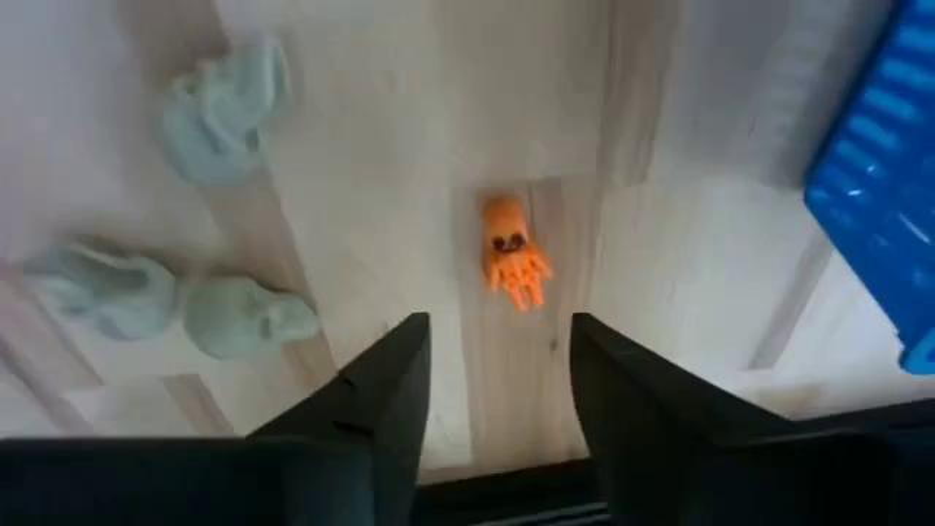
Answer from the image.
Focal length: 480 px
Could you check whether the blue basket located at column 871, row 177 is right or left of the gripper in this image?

right

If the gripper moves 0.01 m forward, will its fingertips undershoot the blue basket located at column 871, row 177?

Yes.

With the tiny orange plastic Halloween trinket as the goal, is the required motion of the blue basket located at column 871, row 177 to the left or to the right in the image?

left

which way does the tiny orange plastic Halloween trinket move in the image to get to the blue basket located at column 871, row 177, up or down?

up

